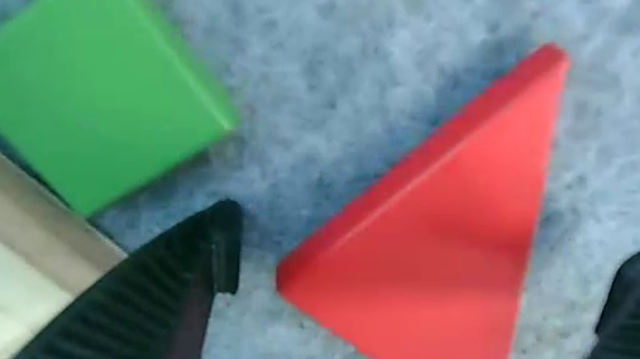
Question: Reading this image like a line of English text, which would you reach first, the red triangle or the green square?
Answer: the green square

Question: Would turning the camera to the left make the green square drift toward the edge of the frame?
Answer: no

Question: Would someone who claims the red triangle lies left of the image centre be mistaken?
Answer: yes

